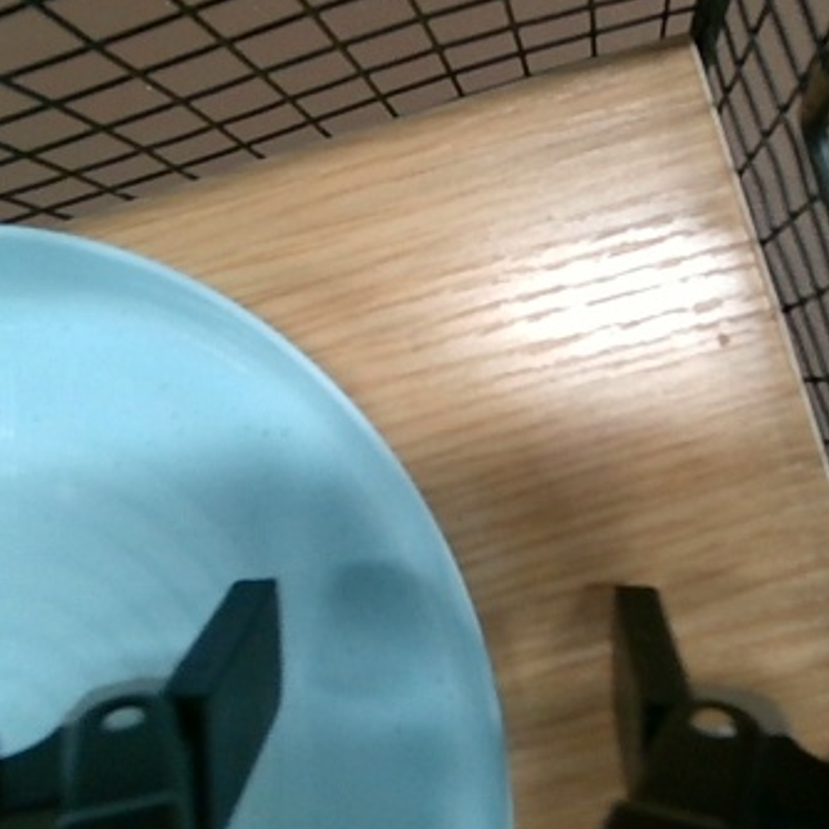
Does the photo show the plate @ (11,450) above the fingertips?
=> Yes.
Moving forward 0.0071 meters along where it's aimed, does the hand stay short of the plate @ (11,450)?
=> yes
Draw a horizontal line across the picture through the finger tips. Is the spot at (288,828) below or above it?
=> The spot at (288,828) appears below the finger tips in the picture.
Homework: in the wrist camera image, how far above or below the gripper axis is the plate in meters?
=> Moving 0.028 meters up aligns it.
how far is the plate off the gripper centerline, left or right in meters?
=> Close to 0.083 meters left.
